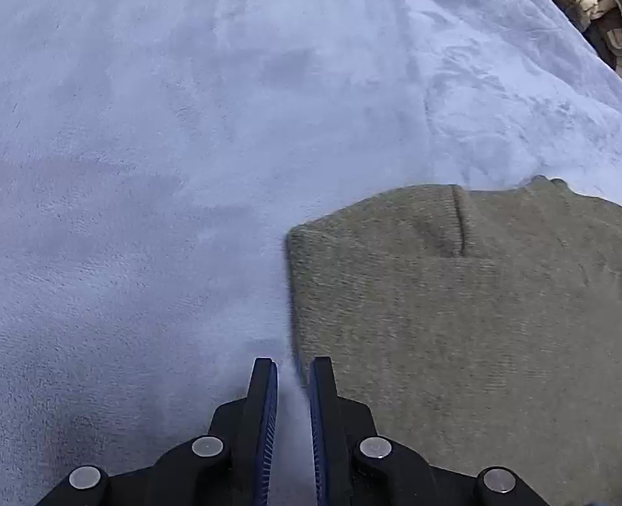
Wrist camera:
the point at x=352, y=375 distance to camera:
14.9 cm.
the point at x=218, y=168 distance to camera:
16.2 cm.
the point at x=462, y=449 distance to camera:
15.2 cm.
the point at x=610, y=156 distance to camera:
29.4 cm.
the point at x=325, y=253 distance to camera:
16.6 cm.
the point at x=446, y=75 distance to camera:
24.5 cm.
